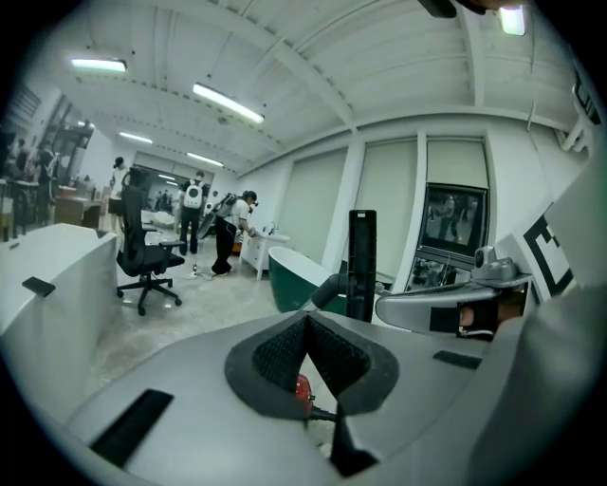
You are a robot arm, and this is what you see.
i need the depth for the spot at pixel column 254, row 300 164.4 cm
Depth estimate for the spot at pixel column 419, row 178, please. 124.6 cm
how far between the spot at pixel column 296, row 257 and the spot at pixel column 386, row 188 156.1 cm
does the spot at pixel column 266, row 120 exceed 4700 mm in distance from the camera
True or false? false
